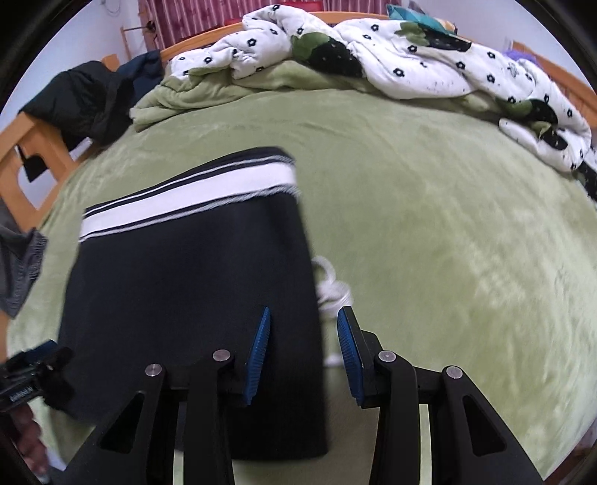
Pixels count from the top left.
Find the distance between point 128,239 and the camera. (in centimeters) I'd say 18.2 cm.
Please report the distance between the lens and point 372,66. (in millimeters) 387 mm, roughly.
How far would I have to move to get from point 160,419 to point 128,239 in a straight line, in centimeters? approx 20.1 cm
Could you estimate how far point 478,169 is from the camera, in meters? About 0.268 m from the camera.
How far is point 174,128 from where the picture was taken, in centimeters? That's 46.7 cm.
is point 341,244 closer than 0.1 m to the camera No.
